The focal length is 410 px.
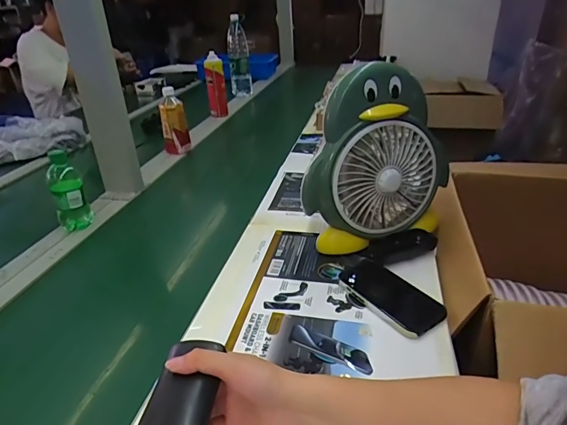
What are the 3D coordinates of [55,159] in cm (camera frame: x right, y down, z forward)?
(-42.7, -10.0, 76.7)

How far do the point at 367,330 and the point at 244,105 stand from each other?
1.490 metres

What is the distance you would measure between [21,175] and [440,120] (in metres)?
1.891

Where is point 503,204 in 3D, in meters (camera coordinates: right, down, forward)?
(0.443, -0.016, 0.824)

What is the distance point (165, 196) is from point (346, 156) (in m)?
0.729

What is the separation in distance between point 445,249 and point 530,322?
0.668 feet

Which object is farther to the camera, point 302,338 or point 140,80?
point 140,80

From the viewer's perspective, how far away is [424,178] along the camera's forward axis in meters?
0.687

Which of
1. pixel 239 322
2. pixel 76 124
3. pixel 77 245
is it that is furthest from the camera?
pixel 76 124

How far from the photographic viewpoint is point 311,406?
0.353m

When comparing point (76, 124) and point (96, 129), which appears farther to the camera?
point (76, 124)

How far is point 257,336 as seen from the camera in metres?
0.538

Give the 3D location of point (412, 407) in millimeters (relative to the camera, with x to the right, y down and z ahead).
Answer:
(115, 174, 366)

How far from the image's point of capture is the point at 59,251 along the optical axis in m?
0.751

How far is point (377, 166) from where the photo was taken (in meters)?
0.649

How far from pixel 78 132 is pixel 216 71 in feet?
1.694

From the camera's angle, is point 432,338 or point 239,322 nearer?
point 432,338

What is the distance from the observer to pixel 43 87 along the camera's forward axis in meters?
1.937

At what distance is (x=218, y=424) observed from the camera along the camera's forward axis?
39.8 cm

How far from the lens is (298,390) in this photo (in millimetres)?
354

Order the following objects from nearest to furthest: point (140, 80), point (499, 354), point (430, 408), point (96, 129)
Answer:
1. point (430, 408)
2. point (499, 354)
3. point (96, 129)
4. point (140, 80)

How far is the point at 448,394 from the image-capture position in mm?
379

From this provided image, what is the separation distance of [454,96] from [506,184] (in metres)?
1.605
